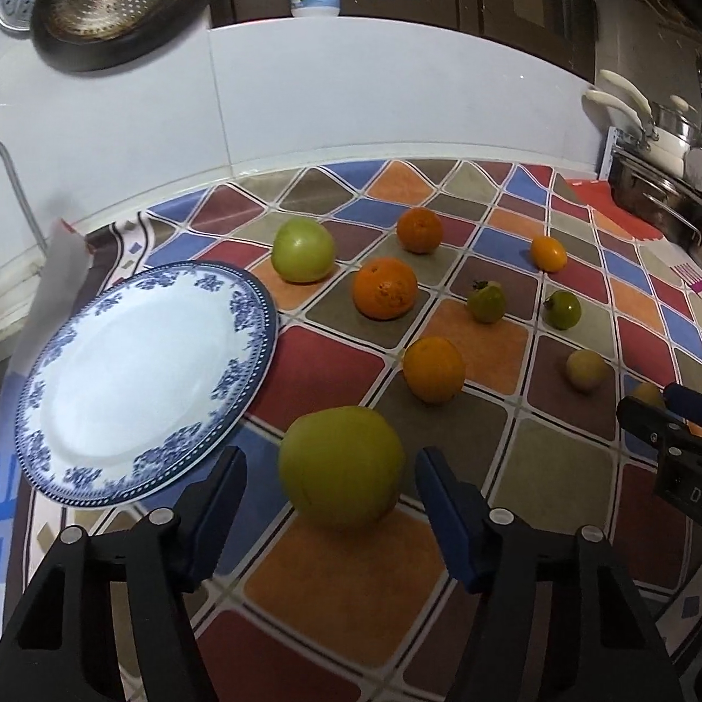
Input: With y measured upward from the image's bottom edge, which of the green apple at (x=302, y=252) or the large yellow-green fruit at (x=341, y=461) comes first when sorting by y ascending?
Output: the large yellow-green fruit
Input: The blue-and-white plate at (x=140, y=383) would vanish from the frame earliest under a pan in which direction, left or right?
Output: right
Input: If the only one of the green apple and the large yellow-green fruit at (x=341, y=461) left unmoved is the one nearest the lens, is the large yellow-green fruit at (x=341, y=461) left unmoved?
Output: yes
Input: Suppose someone stood far beyond both objects, looking straight back toward the camera. Which would be nearer to them, the green apple or the large yellow-green fruit at (x=341, y=461)?
Output: the green apple
